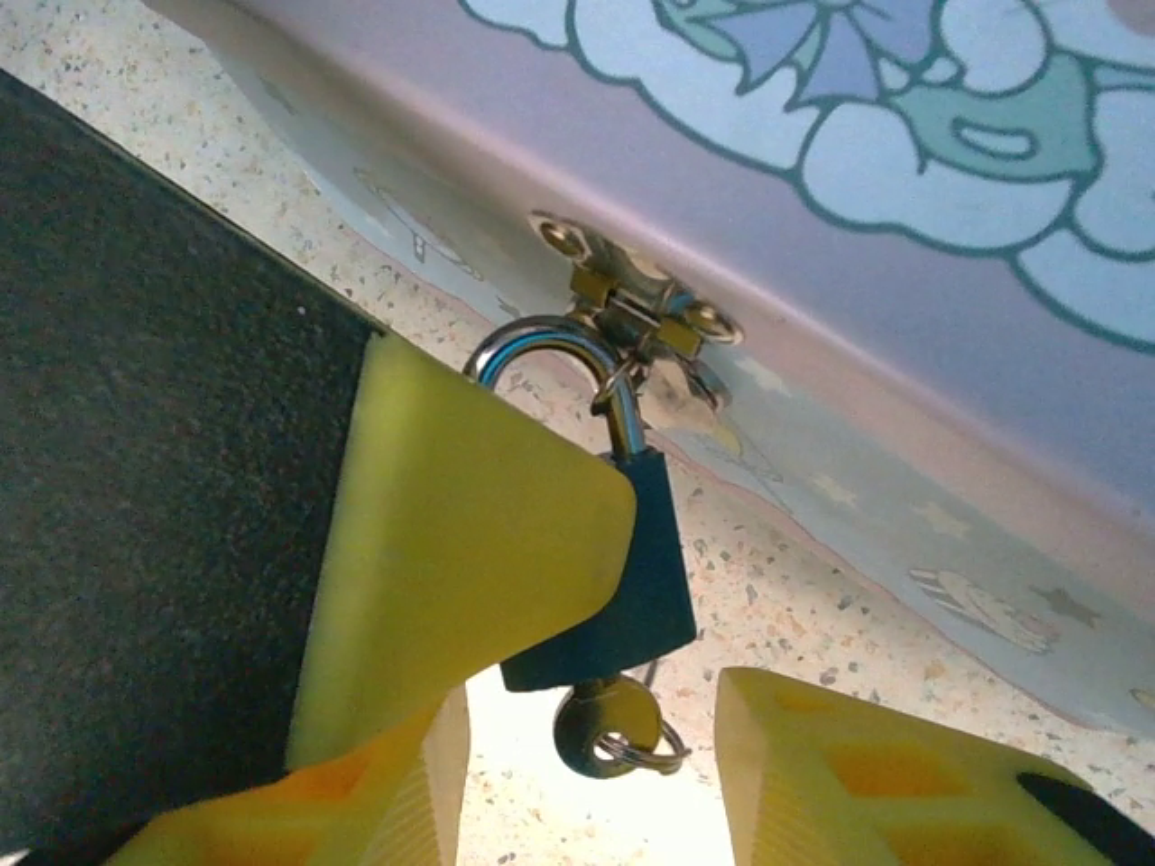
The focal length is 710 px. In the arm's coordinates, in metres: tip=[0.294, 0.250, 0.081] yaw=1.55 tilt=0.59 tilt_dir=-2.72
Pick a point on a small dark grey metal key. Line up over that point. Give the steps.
Small dark grey metal key: pixel (596, 731)
Where the gripper would land: (590, 702)
Gap right in the image ≈ 0.001 m
Gap up in the image ≈ -0.003 m
Image right, in the arm's axes = (cos(yaw), sin(yaw)) = (cos(1.55), sin(1.55)) = (0.021, 1.000)
Image up, in the arm's axes = (-sin(yaw), cos(yaw)) = (-1.000, 0.021)
Move = gap right · image right + gap up · image up = 0.001 · (0.021, 1.000) + (-0.003) · (-1.000, 0.021) = (0.003, 0.001) m
Target = tip + move = (0.294, 0.250) + (0.003, 0.001) = (0.297, 0.251) m
Distance to move = √(0.003² + 0.001²) = 0.003 m
Lined up before moving (within 0.02 m)? 0.003 < 0.02, so yes
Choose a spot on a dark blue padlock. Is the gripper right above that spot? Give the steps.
Dark blue padlock: pixel (641, 578)
Where the gripper would land: (590, 702)
Gap right in the image ≈ 0.008 m
Gap up in the image ≈ 0.017 m
Image right, in the arm's axes = (cos(yaw), sin(yaw)) = (cos(1.55), sin(1.55)) = (0.021, 1.000)
Image up, in the arm's axes = (-sin(yaw), cos(yaw)) = (-1.000, 0.021)
Move = gap right · image right + gap up · image up = 0.008 · (0.021, 1.000) + 0.017 · (-1.000, 0.021) = (-0.017, 0.008) m
Target = tip + move = (0.294, 0.250) + (-0.017, 0.008) = (0.277, 0.258) m
Distance to move = √((-0.017)² + 0.008²) = 0.019 m
Lined up (within 0.02 m)? 0.019 < 0.02, so yes
